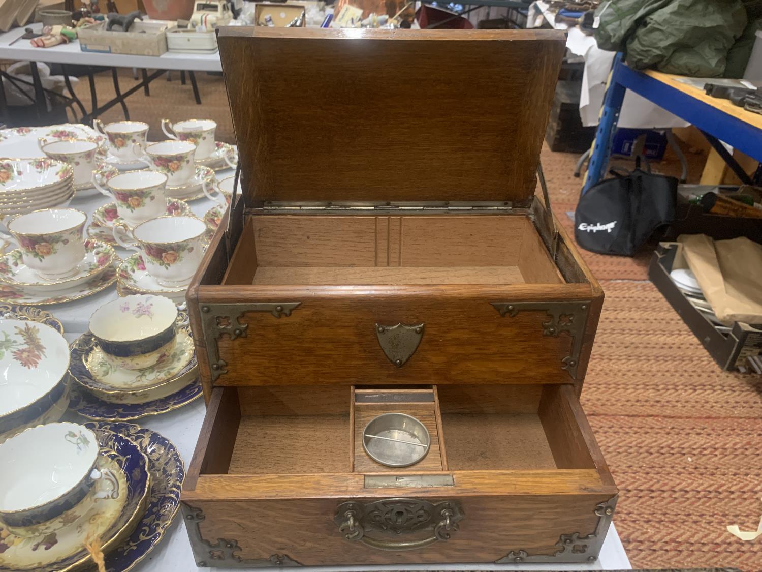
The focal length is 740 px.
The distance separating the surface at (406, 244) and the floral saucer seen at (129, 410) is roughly 0.381 m.
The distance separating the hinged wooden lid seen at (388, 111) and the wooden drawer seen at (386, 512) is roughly 0.432 m.
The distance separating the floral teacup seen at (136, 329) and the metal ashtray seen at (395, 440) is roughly 0.290 m.
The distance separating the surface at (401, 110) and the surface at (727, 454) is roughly 0.821 m.
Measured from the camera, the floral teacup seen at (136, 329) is 0.761 m away.
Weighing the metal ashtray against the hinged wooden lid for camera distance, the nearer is the metal ashtray.
